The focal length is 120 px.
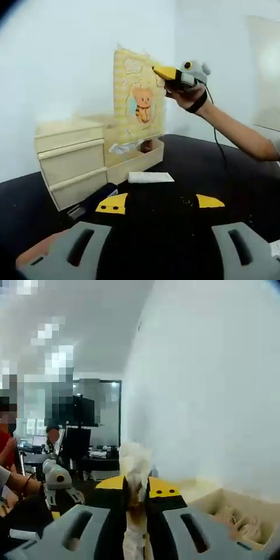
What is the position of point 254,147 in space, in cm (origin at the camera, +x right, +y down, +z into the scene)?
(32.8, 2.4, 24.2)

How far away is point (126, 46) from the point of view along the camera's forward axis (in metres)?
0.432

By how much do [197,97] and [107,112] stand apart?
32.8cm

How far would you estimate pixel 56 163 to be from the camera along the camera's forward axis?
16.7cm

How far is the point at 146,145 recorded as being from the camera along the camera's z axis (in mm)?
389

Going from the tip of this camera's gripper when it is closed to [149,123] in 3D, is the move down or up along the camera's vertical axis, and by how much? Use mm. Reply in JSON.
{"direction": "up", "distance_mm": 82}

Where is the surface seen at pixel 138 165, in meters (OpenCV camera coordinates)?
(-0.006, 0.068, 0.322)

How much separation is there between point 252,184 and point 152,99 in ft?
1.182

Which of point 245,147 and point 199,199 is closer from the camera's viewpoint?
point 199,199

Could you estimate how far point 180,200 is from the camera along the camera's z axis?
0.743 feet

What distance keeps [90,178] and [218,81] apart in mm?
735

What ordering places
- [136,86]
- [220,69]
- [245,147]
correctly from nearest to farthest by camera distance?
[136,86], [245,147], [220,69]

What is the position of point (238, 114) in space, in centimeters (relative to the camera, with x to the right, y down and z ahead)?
(51.7, -14.2, 49.4)

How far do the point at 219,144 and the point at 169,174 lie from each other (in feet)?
1.478

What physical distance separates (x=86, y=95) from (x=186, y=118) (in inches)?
23.05

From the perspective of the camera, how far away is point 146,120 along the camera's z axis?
228 mm

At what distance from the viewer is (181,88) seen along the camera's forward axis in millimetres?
270

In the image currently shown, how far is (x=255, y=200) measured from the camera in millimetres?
168

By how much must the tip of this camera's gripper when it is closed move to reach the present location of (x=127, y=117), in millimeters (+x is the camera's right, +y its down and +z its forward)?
(-37, -87, 78)

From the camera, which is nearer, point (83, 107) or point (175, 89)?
point (175, 89)

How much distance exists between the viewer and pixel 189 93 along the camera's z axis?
285mm

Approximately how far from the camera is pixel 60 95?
1.038ft

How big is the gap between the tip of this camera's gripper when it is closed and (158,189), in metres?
0.158

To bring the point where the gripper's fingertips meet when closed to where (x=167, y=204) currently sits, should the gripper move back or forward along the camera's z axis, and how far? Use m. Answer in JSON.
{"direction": "forward", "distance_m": 0.095}

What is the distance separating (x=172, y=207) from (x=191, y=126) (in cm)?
60.1

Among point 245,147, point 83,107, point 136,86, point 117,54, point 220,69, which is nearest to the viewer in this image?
point 117,54
